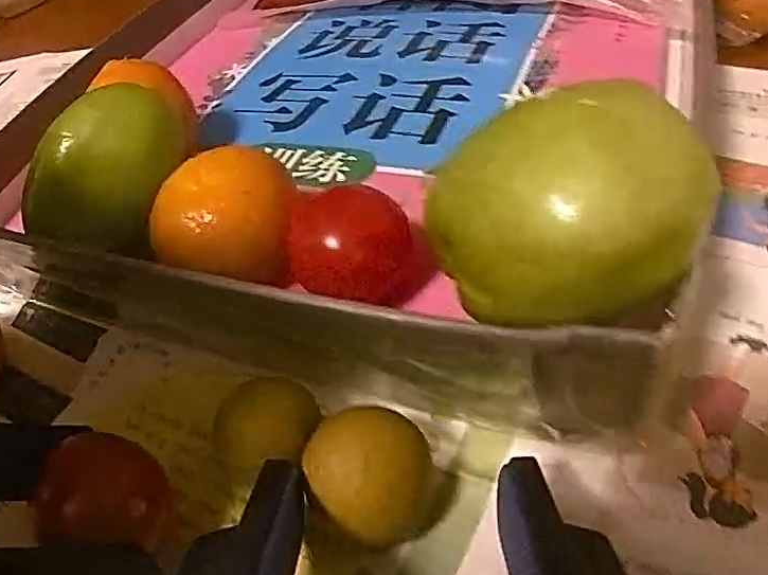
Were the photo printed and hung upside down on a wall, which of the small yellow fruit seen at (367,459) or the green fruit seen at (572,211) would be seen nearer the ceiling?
the small yellow fruit
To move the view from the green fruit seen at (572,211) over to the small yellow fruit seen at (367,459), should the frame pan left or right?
left
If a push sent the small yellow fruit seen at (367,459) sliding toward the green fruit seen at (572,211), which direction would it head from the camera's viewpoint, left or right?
right
